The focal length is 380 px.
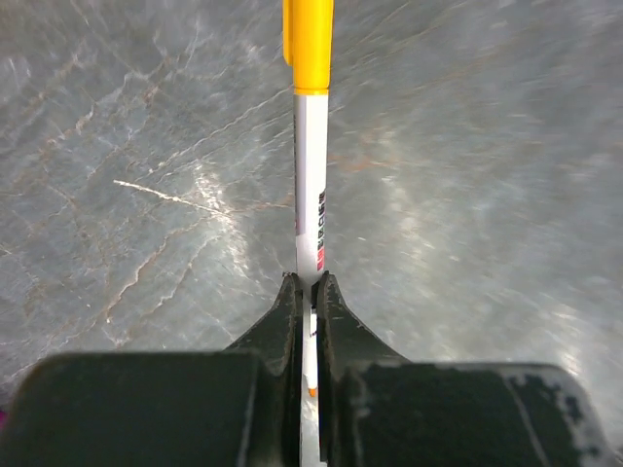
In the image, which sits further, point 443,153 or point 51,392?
point 443,153

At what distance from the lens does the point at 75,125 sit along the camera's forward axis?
7.79 inches

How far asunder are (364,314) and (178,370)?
0.222 metres

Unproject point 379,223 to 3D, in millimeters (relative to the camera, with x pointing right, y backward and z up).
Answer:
(37, -231, 7)

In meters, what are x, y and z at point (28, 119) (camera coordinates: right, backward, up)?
(-0.149, -0.195, 0.059)

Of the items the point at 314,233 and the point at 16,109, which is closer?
the point at 314,233

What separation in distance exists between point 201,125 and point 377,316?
158mm

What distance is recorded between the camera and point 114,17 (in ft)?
0.607

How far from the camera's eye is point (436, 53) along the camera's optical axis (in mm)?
205

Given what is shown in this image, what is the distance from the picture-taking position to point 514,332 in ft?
0.869

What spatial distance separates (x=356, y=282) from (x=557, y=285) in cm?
13.9

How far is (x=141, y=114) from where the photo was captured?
0.654ft

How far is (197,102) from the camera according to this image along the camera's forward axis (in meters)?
0.200

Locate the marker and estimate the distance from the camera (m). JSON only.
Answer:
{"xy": [311, 185], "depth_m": 0.121}

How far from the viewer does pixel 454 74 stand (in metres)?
0.209

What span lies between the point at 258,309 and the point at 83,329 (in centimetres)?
10.8

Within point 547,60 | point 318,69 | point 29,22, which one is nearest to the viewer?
point 318,69

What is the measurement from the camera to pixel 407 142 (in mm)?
218
